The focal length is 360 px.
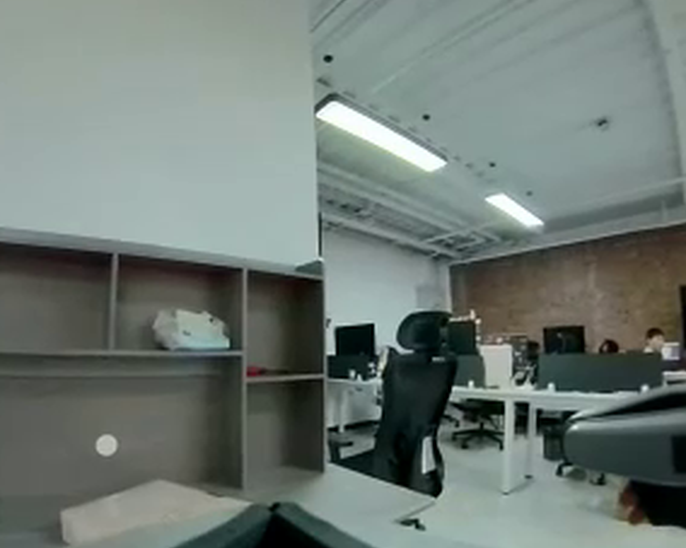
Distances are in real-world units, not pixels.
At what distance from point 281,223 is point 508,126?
267.6 cm

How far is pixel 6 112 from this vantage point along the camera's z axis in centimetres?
62.5

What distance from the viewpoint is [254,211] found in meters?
1.059

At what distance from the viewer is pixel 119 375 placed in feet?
2.344

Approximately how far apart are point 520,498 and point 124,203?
2.907 metres

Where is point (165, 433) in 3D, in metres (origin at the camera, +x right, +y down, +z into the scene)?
(-0.426, 0.385, 0.759)

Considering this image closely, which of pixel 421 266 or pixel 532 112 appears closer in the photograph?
pixel 532 112

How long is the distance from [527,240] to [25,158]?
5.687 meters

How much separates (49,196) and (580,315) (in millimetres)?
5644

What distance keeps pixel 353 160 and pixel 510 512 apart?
10.187ft

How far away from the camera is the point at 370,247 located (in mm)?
4711

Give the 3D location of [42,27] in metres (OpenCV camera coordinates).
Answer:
(-0.757, -0.706, 0.700)

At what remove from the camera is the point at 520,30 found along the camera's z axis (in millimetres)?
1983

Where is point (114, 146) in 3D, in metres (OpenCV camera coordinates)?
(-0.561, -0.346, 0.804)

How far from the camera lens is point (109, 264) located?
0.717 meters

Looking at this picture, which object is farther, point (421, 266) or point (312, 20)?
point (421, 266)

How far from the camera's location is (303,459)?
970 mm

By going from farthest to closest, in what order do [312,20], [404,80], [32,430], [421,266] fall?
[421,266] > [404,80] > [312,20] > [32,430]

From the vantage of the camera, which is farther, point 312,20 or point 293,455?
point 312,20

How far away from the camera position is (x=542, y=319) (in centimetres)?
496.8

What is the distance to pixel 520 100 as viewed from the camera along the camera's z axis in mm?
2642

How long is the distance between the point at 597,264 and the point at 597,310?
61.2 centimetres

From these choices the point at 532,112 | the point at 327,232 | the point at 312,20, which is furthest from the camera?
the point at 327,232
